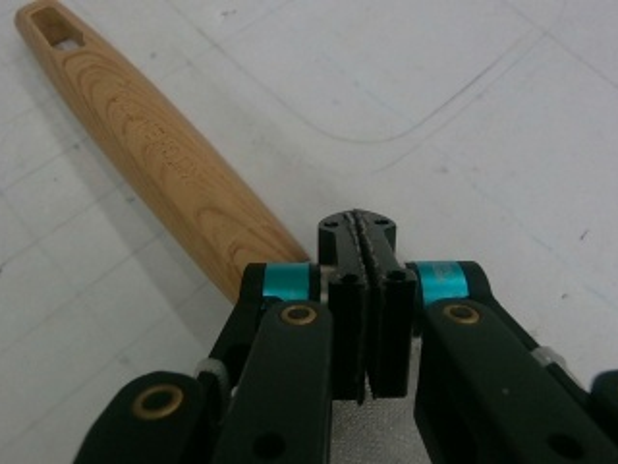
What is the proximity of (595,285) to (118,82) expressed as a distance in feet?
0.493

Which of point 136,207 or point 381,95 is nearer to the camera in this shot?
point 136,207

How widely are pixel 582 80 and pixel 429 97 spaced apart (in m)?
0.059

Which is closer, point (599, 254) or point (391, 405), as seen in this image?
point (391, 405)

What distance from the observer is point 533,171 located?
134 mm

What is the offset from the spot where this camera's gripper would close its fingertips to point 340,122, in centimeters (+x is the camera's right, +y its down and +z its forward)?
(0.1, -4.1, 2.2)

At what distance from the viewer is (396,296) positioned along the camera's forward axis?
7.4 cm

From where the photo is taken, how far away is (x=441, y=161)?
13.2 cm

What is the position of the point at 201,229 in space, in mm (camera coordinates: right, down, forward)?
(-27, -1, 106)

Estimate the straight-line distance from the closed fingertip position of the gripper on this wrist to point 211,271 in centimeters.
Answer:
3.4

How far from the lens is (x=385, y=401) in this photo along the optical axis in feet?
0.336

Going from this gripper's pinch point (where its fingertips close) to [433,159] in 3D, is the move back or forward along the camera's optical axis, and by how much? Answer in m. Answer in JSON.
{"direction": "forward", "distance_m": 0.020}

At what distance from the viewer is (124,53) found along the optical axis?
0.451ft

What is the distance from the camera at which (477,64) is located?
0.149m

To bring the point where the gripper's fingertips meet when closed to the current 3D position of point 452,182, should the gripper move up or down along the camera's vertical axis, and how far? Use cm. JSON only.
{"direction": "up", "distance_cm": 2.2}

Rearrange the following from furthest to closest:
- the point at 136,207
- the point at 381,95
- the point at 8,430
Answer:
the point at 381,95 > the point at 136,207 > the point at 8,430

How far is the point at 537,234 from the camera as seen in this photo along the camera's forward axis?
126 mm

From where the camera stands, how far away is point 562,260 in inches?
4.85

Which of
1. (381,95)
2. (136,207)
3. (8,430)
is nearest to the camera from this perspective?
(8,430)

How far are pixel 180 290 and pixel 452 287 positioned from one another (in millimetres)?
69

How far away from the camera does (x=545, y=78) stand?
0.489ft

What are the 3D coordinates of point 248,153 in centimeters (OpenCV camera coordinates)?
(-1.8, -2.4, 12.8)

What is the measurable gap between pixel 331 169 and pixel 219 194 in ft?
0.124

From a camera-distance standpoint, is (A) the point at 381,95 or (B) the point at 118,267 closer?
(B) the point at 118,267

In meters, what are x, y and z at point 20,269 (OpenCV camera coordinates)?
(-0.076, 0.010, 0.109)

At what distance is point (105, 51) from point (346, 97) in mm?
76

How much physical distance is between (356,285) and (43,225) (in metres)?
0.091
